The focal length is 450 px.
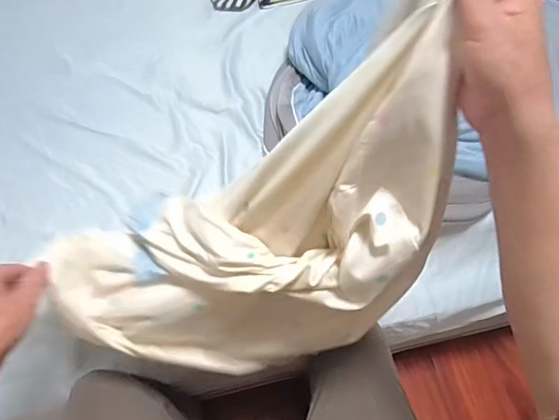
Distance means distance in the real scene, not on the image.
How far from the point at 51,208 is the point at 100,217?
81 millimetres

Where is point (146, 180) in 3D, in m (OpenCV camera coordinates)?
(-0.222, -0.050, 0.762)

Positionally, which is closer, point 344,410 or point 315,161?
point 315,161

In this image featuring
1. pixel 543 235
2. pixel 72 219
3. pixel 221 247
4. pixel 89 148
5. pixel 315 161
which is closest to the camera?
pixel 543 235

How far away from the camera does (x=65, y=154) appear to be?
796 mm

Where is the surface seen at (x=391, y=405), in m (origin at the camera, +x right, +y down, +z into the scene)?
(0.138, 0.240, 0.555)

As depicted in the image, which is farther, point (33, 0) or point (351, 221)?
point (33, 0)

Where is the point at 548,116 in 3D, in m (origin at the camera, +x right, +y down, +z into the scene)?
(0.172, -0.060, 0.273)

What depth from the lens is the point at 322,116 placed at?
0.362m

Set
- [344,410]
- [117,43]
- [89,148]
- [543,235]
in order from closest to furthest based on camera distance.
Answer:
[543,235]
[344,410]
[89,148]
[117,43]

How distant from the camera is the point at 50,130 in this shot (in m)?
0.817

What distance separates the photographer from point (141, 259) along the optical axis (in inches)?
20.80

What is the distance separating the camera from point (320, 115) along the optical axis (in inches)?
14.26

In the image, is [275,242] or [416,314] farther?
[416,314]

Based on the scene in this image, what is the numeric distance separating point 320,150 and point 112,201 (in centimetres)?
47.3

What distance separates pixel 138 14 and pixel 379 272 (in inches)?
33.60

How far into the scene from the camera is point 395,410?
1.819 ft

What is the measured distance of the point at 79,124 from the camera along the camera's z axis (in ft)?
2.705

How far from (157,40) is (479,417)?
1.075 m

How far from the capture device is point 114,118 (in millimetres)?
829

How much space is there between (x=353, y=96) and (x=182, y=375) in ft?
1.865

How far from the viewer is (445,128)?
0.322m

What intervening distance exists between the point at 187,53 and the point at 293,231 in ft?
1.976
